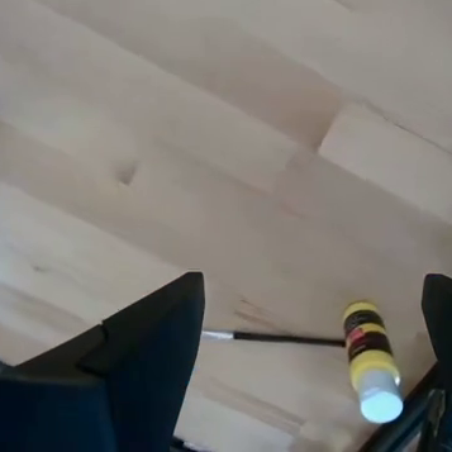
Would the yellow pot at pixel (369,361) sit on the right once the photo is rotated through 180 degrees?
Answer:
no
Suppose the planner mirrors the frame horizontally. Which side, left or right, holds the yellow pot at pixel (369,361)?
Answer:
left
